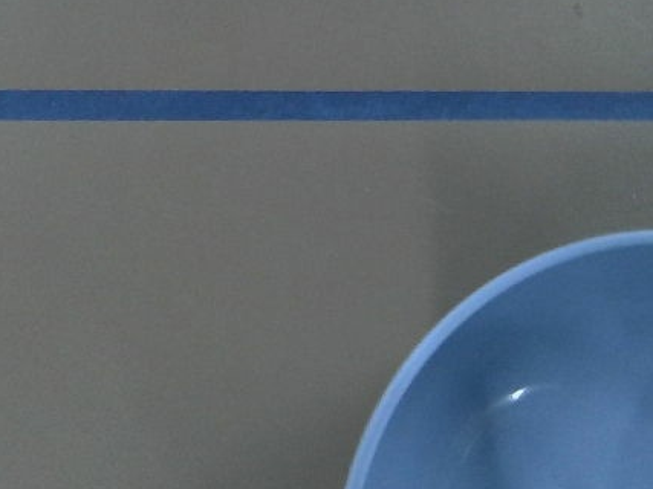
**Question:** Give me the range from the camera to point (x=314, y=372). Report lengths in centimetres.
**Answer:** The camera is 22.6 centimetres from point (x=314, y=372).

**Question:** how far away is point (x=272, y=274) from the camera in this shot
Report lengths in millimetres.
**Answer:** 226 millimetres, roughly.

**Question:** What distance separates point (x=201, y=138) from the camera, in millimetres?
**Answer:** Roughly 226 millimetres from the viewpoint.

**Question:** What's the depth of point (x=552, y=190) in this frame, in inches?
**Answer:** Around 9.3 inches.

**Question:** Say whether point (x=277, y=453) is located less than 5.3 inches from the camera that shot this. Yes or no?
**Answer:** no

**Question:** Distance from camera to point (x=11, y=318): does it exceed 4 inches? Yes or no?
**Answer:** yes

